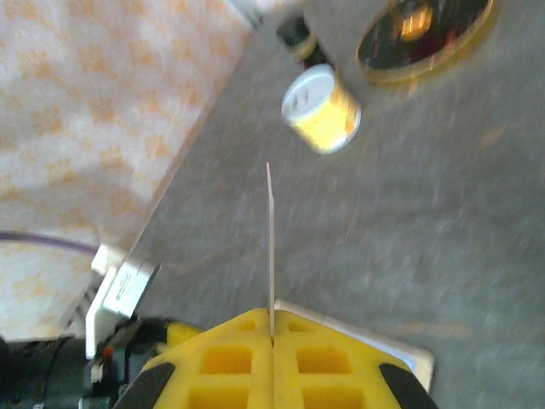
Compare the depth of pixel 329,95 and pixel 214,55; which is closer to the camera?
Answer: Pixel 329,95
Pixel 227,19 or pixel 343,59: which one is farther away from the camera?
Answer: Pixel 227,19
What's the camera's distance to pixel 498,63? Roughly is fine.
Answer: 316 millimetres
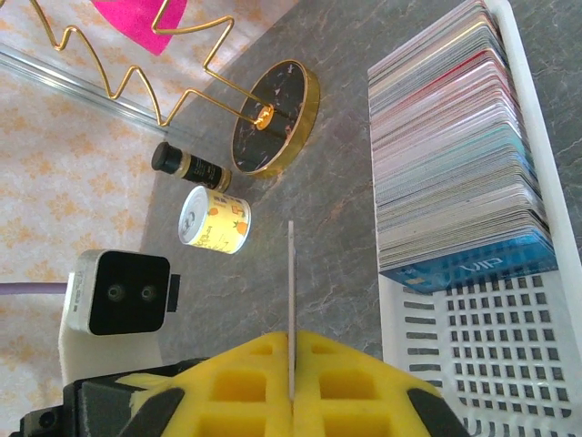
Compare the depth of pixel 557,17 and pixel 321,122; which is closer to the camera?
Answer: Pixel 557,17
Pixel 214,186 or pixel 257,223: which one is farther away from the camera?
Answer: Pixel 214,186
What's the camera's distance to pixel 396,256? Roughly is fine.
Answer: 210 millimetres
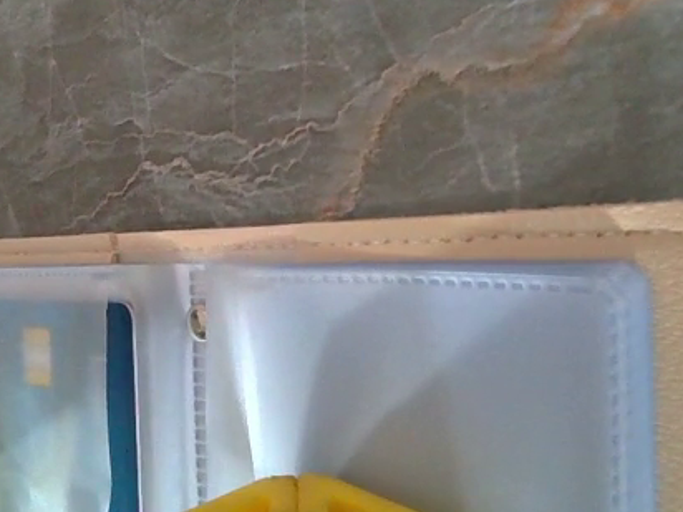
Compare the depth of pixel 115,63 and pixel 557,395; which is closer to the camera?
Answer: Pixel 557,395
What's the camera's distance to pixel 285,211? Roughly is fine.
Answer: 102 millimetres
